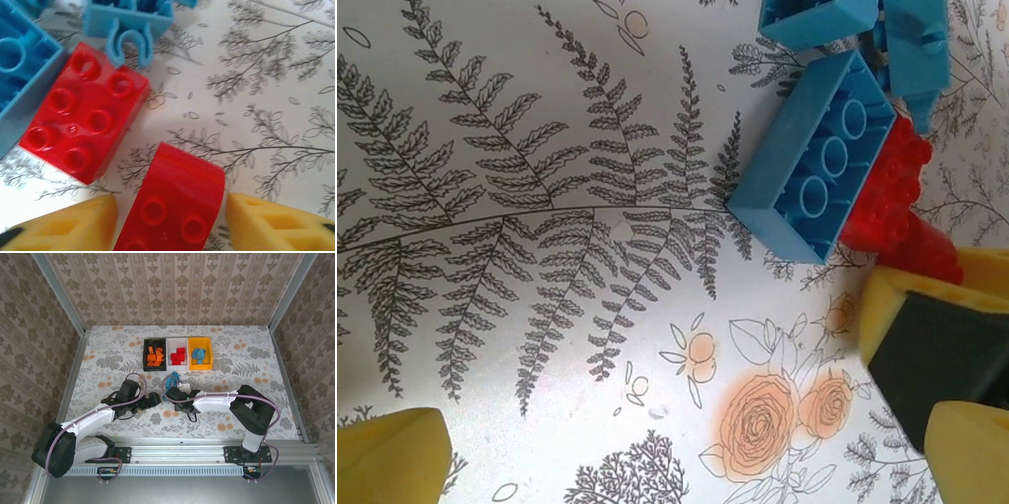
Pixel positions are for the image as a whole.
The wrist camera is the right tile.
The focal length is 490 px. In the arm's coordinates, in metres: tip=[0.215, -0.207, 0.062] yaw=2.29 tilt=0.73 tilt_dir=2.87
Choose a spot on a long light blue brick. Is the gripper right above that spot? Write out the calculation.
Long light blue brick: pixel (818, 162)
Where the gripper would land: (578, 362)
Error right in the picture ≈ 0.071 m
Error up in the picture ≈ 0.056 m
Picture right, in the arm's axes = (cos(yaw), sin(yaw)) = (cos(2.29), sin(2.29)) = (-0.659, 0.752)
Picture up, in the arm's axes = (-sin(yaw), cos(yaw)) = (-0.752, -0.659)
Move = error right · picture right + error up · picture up = 0.071 · (-0.659, 0.752) + 0.056 · (-0.752, -0.659) = (-0.089, 0.016) m
Goal = tip + move = (0.215, -0.207) + (-0.089, 0.016) = (0.126, -0.191) m
Length of the move = √((-0.089)² + 0.016²) = 0.090 m
Lined up (within 0.02 m)? 0.090 ≥ 0.02, so no
